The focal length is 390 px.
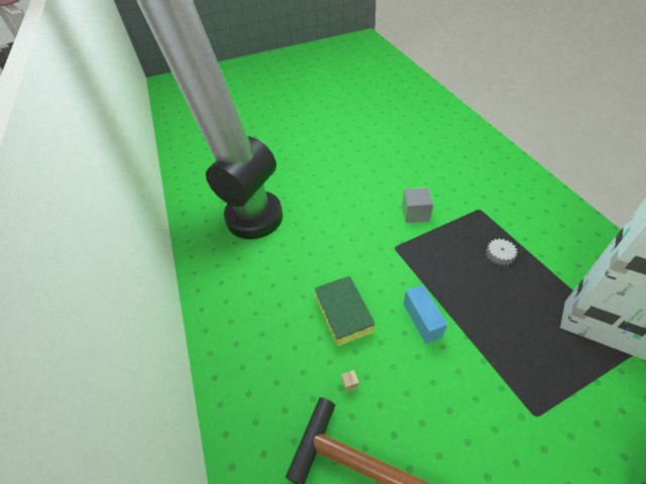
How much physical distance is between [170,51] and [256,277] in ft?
1.311

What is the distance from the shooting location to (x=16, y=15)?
709 millimetres

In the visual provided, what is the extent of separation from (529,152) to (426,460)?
1980mm

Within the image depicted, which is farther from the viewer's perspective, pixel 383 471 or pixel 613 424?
pixel 613 424

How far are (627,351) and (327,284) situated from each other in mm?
479

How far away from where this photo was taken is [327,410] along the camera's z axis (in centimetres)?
55.0

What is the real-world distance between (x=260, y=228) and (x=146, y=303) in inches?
12.21

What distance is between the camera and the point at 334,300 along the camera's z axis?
26.03 inches

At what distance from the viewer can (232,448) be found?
1.797 feet

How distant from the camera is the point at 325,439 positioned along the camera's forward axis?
52.6 cm

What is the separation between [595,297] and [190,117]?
106.8 cm

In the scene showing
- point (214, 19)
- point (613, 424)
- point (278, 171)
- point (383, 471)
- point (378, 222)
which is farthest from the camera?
point (214, 19)

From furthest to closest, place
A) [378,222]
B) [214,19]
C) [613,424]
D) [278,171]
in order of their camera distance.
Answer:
[214,19]
[278,171]
[378,222]
[613,424]

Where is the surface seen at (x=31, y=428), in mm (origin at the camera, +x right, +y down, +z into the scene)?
(-166, 106, 221)

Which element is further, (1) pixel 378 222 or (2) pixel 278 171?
(2) pixel 278 171

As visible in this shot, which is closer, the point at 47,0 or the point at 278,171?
the point at 47,0

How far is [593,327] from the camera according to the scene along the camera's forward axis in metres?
0.599

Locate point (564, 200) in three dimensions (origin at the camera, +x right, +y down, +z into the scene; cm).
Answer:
(51.5, -8.9, 82.5)

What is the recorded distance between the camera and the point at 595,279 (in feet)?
1.819

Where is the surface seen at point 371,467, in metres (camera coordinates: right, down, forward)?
(0.063, 0.291, 0.500)

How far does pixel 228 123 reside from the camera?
25.37 inches

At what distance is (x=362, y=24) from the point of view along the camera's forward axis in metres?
1.454

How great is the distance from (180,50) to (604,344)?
0.786 m
